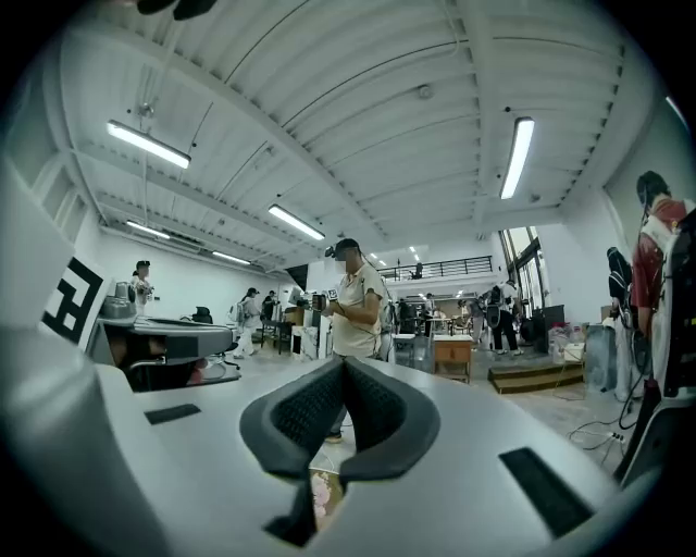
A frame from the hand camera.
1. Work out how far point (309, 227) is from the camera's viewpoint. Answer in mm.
About 2685 mm.
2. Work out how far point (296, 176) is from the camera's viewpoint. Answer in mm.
About 1963 mm.
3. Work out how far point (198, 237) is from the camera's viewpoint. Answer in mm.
About 3148 mm.
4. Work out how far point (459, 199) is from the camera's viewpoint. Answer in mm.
About 2146 mm.
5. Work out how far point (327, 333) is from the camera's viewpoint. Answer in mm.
About 3544 mm.
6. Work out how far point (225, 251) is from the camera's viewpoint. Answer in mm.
About 4047 mm.
